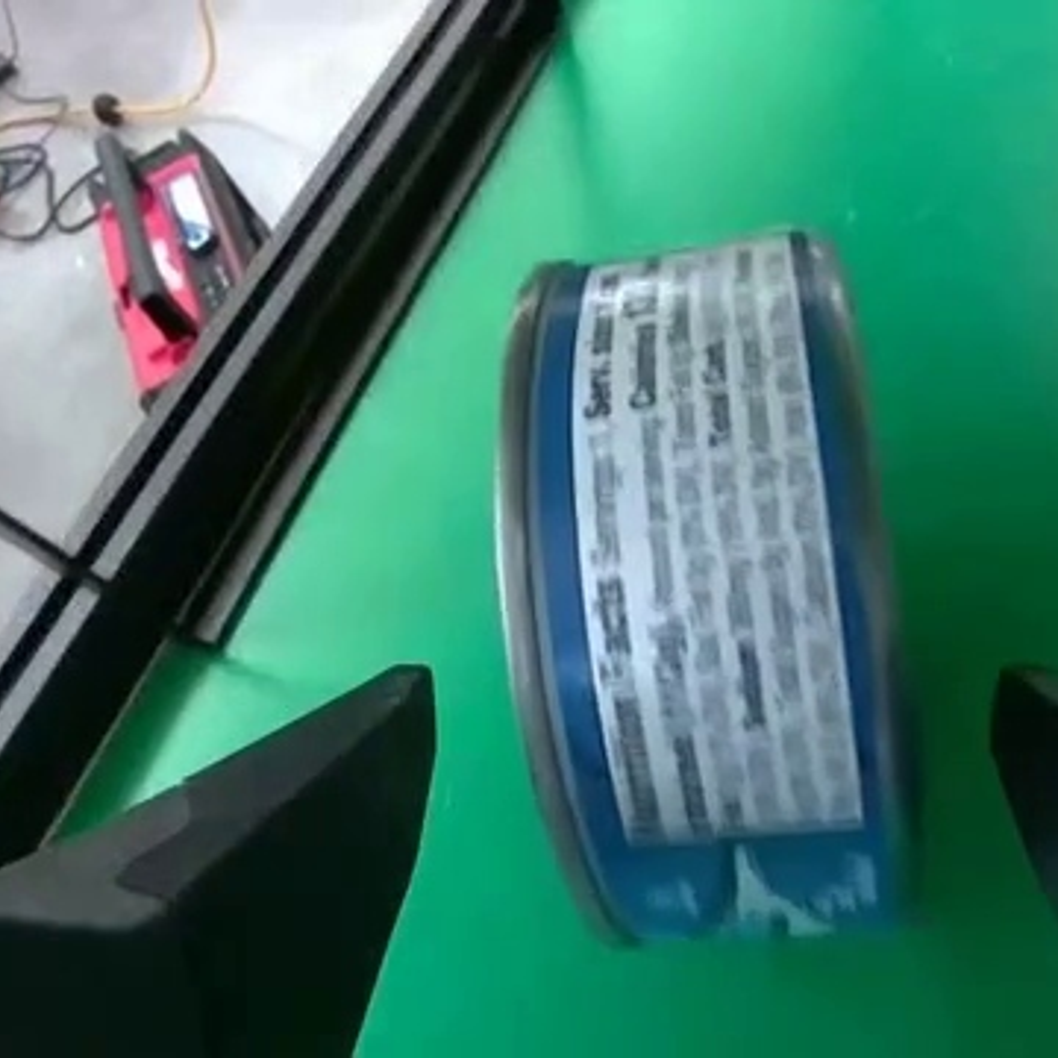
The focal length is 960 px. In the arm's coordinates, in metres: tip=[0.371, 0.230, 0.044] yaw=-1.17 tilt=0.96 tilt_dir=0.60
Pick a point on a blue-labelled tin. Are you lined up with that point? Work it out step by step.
Blue-labelled tin: at (695, 577)
Going straight down, the gripper lands at: (719, 703)
Gap right in the picture: about 0.002 m
Gap up in the picture: about 0.003 m
Picture right, in the arm's axes = (cos(yaw), sin(yaw)) = (cos(-1.17), sin(-1.17)) = (0.390, -0.921)
Picture up, in the arm's axes = (-sin(yaw), cos(yaw)) = (0.921, 0.390)
Move = gap right * picture right + gap up * picture up = 0.002 * (0.390, -0.921) + 0.003 * (0.921, 0.390) = (0.004, -0.001) m
Goal = tip + move = (0.371, 0.230) + (0.004, -0.001) = (0.375, 0.229) m
Length of the move = sqrt(0.004^2 + (-0.001)^2) = 0.004 m
Lined up (within 0.02 m)? 0.004 < 0.02, so yes
